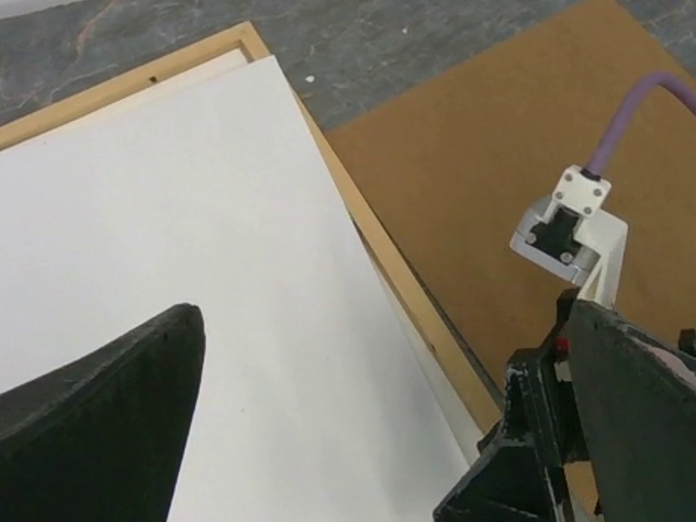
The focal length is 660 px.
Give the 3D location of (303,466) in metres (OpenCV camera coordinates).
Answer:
(-0.029, 0.135, 0.437)

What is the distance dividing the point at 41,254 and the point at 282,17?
285 millimetres

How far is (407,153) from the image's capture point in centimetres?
52.4

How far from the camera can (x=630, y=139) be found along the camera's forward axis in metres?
0.522

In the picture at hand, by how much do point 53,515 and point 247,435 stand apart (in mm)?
371

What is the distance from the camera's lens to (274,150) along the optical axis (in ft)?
1.728

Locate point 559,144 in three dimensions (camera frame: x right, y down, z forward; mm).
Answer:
(173, -95, 522)

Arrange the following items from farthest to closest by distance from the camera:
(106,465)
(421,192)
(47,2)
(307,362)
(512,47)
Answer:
(47,2)
(512,47)
(421,192)
(307,362)
(106,465)

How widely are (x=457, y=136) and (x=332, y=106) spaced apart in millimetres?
108

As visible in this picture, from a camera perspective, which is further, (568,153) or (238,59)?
(238,59)

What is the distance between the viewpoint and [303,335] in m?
0.471

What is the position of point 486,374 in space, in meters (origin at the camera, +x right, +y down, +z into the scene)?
(0.098, 0.080, 0.458)

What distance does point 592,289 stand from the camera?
0.958ft

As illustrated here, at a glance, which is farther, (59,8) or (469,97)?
(59,8)

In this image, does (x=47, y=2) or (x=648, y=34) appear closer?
(x=648, y=34)

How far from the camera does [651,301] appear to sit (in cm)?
46.9

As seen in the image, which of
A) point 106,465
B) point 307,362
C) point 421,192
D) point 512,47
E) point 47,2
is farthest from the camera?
point 47,2

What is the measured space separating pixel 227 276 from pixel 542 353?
10.74 inches

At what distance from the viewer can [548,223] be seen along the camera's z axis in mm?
289

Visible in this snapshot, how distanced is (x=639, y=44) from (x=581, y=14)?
58mm

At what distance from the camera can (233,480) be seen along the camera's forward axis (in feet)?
1.433

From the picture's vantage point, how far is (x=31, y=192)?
0.522 m

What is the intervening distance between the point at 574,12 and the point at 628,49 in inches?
2.37
